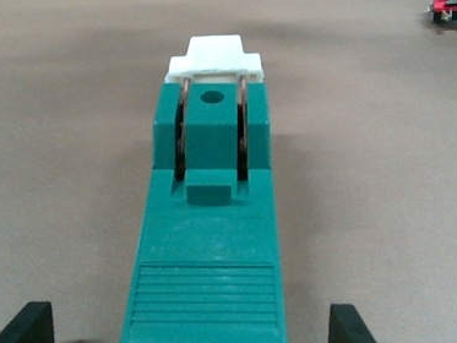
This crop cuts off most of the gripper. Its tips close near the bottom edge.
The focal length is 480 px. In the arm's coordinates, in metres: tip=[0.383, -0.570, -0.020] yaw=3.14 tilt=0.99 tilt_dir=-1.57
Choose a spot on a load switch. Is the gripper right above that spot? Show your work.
Load switch: pixel (206, 248)
Where the gripper would land: (192, 333)
Error right in the image ≈ 0.006 m
Error up in the image ≈ 0.004 m
Image right, in the arm's axes = (cos(yaw), sin(yaw)) = (cos(3.14), sin(3.14)) = (-1.000, 0.002)
Image up, in the arm's axes = (-sin(yaw), cos(yaw)) = (-0.002, -1.000)
Move = error right · image right + error up · image up = 0.006 · (-1.000, 0.002) + 0.004 · (-0.002, -1.000) = (-0.006, -0.004) m
New position = tip + move = (0.383, -0.570) + (-0.006, -0.004) = (0.377, -0.574) m
Distance to move = √((-0.006)² + (-0.004)²) = 0.007 m
Lined up (within 0.02 m)? 0.007 < 0.02, so yes
